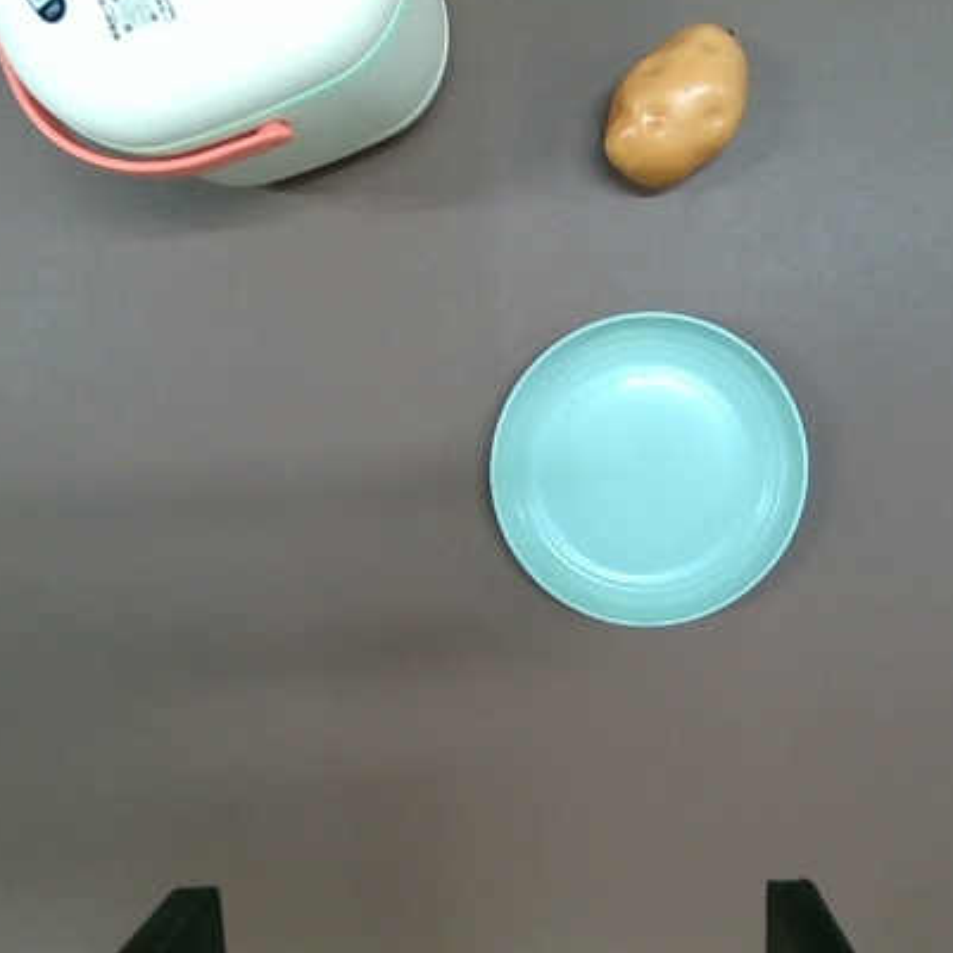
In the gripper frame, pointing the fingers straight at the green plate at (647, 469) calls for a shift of 6.2 cm to the right and 5.4 cm up.
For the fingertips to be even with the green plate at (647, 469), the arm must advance 44.2 cm.
